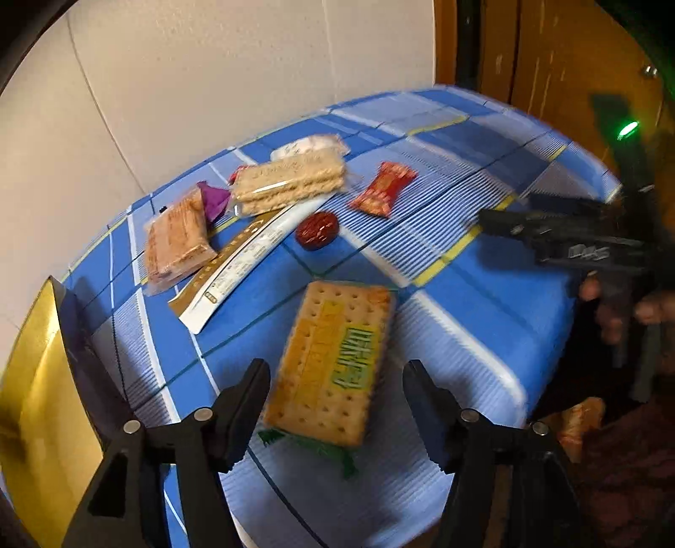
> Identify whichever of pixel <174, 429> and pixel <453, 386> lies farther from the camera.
Pixel <453, 386>.
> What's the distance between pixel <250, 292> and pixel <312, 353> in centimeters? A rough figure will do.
~7 cm.
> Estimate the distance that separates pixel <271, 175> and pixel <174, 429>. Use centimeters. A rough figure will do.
~20 cm.
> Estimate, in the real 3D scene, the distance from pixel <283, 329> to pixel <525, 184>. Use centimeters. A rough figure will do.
~28 cm.
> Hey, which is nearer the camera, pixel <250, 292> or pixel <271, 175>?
Pixel <250, 292>.
